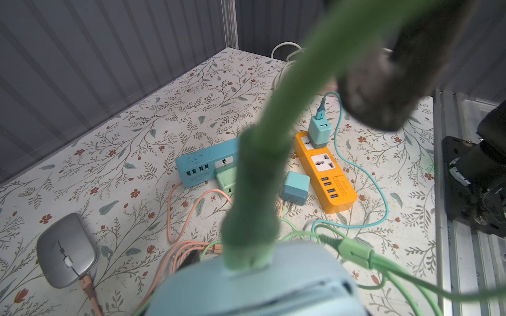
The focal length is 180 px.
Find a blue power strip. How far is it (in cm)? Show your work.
Position in the image: (197, 165)
Edge pixels: (205, 148), (215, 177)
Apparent size = √((215 − 205)² + (177 − 148)²) = 31 px
Real size ≈ 5.4 cm
Distance = focal length × real size / apparent size = 180 × 5.4 / 31 = 31.4 cm
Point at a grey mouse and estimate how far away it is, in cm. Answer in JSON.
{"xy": [66, 245], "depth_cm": 25.1}
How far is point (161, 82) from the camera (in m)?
0.587
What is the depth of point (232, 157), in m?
0.322
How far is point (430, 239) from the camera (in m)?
0.268
